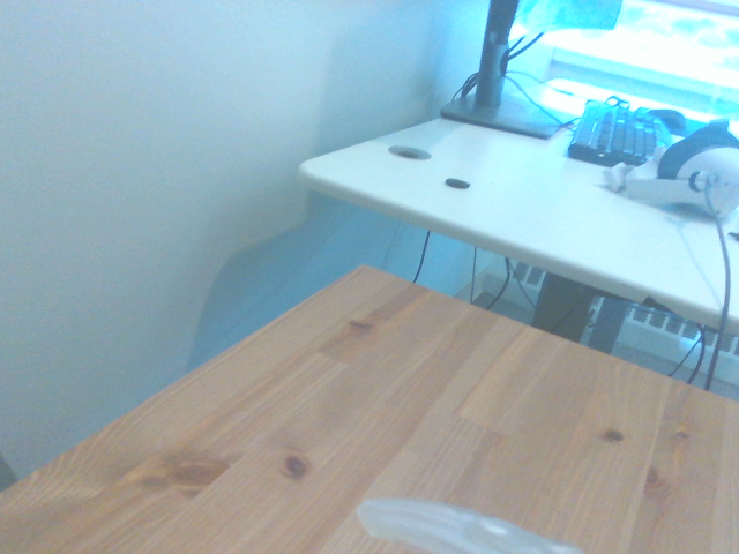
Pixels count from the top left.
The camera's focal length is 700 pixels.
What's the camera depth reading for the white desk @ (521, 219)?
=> roughly 37.4 inches
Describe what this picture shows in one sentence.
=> A bare wooden tabletop with visible knots fills the foreground, with computer equipment set up on a desk behind it near a bright window.
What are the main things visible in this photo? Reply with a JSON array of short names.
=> ["wooden tabletop", "white desk", "keyboard", "white and black headset", "monitor stand", "cables", "wall", "window", "translucent gripper tip"]
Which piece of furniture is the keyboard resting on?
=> the white desk
